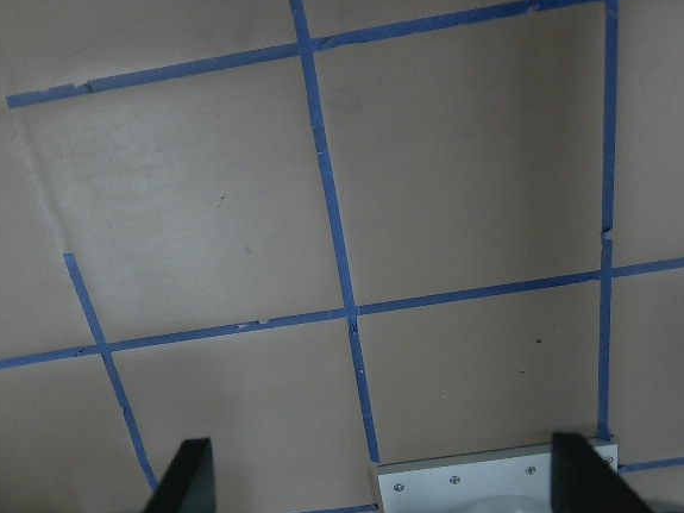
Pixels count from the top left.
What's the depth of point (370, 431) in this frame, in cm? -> That's 58.4 cm.
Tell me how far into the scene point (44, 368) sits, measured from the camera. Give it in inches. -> About 21.8 in.
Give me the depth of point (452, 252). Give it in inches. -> Somewhere near 19.8 in.
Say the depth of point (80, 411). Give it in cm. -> The camera is 57.5 cm from point (80, 411).
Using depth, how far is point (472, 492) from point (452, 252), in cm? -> Straight line: 28.1 cm.
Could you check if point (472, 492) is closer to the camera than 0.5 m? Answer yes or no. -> No
